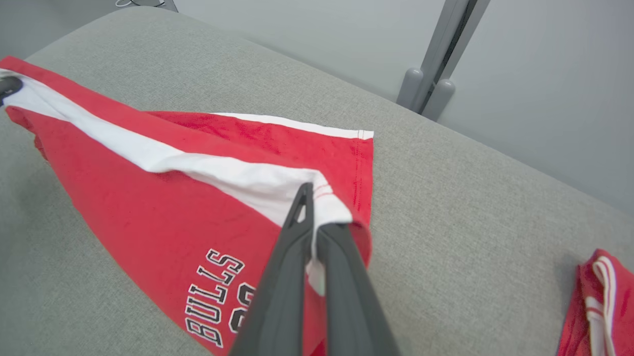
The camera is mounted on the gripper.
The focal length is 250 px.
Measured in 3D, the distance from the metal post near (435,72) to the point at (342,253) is 56.3 centimeters.
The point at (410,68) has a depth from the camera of 53.4 centimeters.
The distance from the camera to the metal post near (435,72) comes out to 51.4 centimeters.
